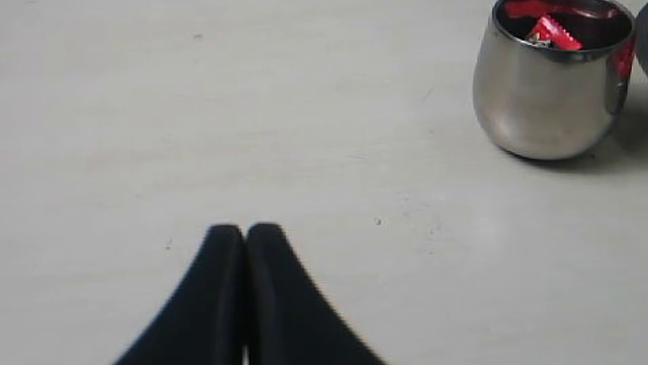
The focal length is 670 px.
Determine if the cup is positioned left of the end effector.
Nope
How far must you still advance to be level with the cup? Roughly is fine.
23 centimeters
